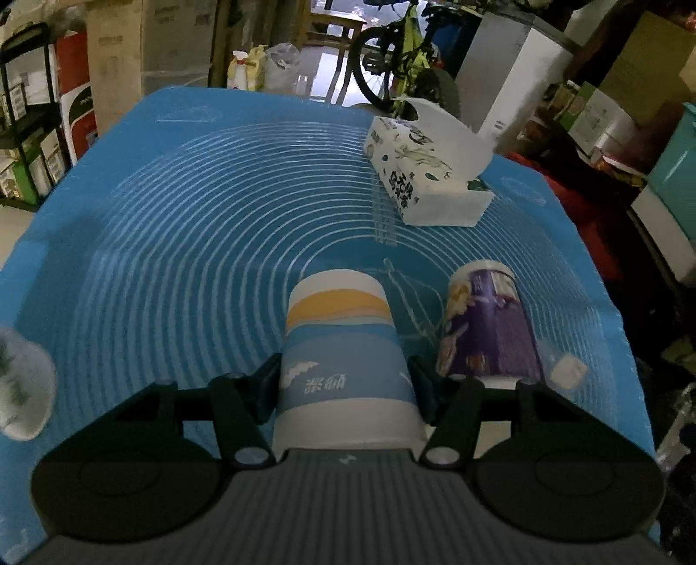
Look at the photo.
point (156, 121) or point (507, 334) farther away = point (156, 121)
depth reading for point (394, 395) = 9.8 cm
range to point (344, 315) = 12.4 cm
